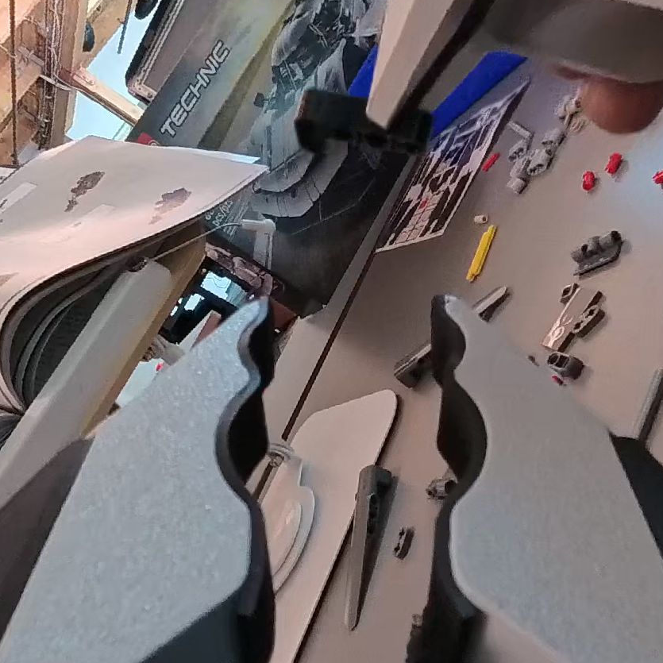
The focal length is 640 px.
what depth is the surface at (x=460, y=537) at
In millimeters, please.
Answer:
about 75 millimeters
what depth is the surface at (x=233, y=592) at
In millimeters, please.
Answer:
about 69 millimeters
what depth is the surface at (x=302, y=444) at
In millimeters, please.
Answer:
about 510 millimeters
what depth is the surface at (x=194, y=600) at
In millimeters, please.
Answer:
about 68 millimeters
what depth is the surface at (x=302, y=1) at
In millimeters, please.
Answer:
about 732 millimeters
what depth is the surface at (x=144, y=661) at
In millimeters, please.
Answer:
about 62 millimeters
